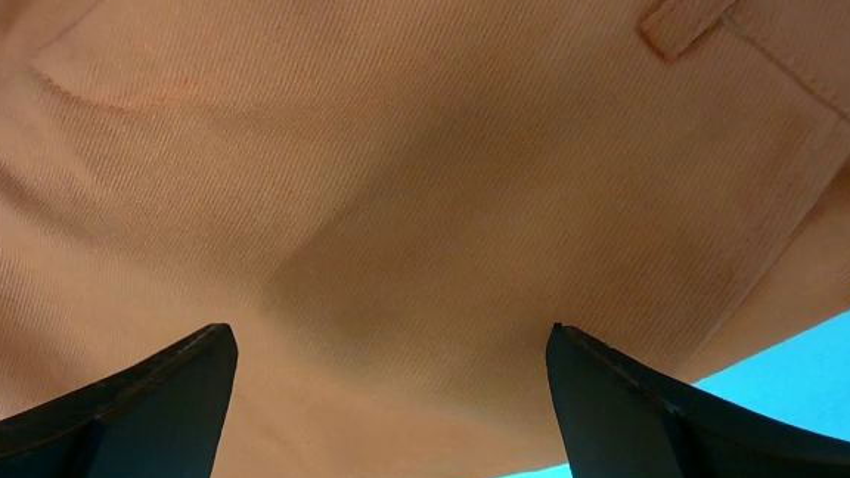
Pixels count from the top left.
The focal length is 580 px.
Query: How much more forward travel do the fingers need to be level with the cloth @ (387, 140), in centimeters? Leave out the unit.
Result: 4
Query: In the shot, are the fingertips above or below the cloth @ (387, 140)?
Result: below
